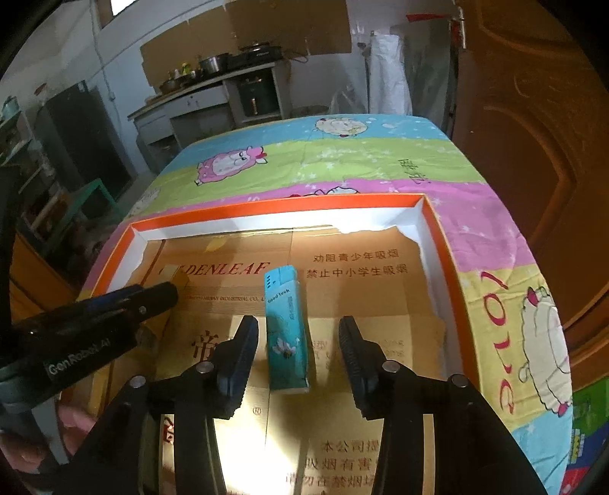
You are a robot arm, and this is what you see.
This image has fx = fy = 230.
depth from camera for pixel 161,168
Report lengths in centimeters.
169 centimeters
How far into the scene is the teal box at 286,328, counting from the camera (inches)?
5 inches
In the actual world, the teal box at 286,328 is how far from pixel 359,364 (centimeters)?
6 centimeters
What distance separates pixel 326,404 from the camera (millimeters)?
113 millimeters
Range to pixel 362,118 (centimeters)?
37 centimeters
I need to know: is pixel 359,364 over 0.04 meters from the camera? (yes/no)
Yes
